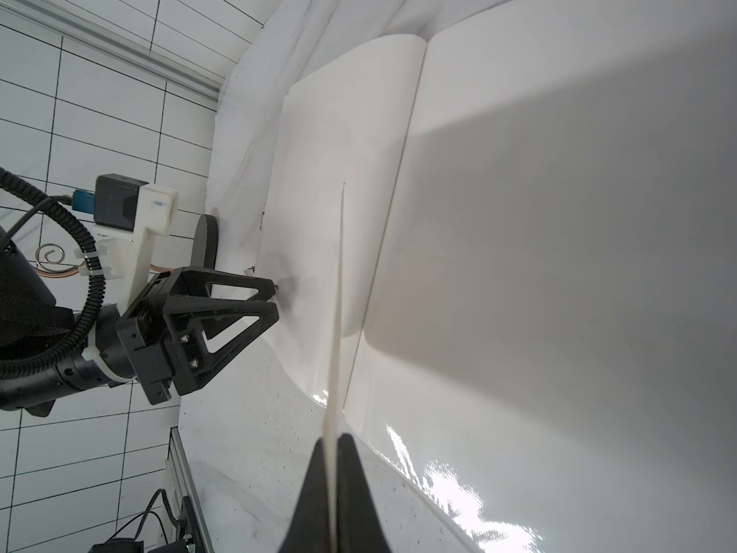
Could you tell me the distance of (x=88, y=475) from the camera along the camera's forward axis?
55.5cm

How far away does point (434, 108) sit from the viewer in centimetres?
18.6

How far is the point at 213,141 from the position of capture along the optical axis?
2.092 ft

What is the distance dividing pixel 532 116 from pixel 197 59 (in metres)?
0.68

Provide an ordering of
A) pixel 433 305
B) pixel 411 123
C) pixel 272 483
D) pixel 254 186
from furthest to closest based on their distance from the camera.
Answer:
1. pixel 254 186
2. pixel 272 483
3. pixel 411 123
4. pixel 433 305

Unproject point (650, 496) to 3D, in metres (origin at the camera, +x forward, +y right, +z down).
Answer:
(0.108, 0.088, 0.065)

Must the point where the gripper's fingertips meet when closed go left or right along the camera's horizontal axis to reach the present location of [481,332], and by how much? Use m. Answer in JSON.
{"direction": "right", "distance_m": 0.062}

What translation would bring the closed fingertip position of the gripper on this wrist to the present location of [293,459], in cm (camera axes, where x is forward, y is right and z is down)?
(18.2, -5.9, 10.5)

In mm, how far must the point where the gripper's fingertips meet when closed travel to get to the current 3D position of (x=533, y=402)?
86

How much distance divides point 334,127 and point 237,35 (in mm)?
428

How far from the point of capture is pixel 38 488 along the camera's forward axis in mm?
507

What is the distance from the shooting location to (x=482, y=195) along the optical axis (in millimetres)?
159

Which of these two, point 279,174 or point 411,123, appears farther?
point 279,174

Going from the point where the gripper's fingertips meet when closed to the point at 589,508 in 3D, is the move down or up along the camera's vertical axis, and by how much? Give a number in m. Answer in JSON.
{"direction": "down", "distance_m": 0.026}

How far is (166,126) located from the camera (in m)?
0.62

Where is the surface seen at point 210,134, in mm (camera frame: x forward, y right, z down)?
(676, -367, -304)

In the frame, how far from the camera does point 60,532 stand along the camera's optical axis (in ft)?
1.75

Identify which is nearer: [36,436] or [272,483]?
[272,483]

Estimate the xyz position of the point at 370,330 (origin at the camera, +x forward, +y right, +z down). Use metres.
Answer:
(0.206, 0.000, 0.033)

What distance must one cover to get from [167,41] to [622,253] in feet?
2.40

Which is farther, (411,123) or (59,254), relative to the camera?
(59,254)

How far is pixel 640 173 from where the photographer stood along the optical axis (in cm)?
11.8

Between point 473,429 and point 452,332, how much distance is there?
0.04m

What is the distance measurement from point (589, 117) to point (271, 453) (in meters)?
0.34

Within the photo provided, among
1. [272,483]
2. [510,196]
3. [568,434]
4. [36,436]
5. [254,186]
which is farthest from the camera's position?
[36,436]

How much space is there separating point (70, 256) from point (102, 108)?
0.28 m

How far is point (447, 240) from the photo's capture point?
0.17 metres
